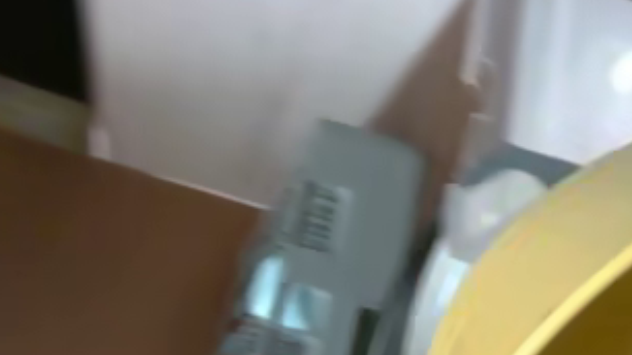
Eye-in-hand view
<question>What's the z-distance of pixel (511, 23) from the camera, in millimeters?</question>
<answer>238 mm</answer>
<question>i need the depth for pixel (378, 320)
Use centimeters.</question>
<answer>56.0 cm</answer>
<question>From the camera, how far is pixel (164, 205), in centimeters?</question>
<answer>112.9 cm</answer>
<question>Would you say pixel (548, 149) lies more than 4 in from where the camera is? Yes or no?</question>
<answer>Yes</answer>
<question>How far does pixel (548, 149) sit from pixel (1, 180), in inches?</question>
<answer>40.1 in</answer>
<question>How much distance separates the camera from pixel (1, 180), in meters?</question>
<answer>1.078 m</answer>
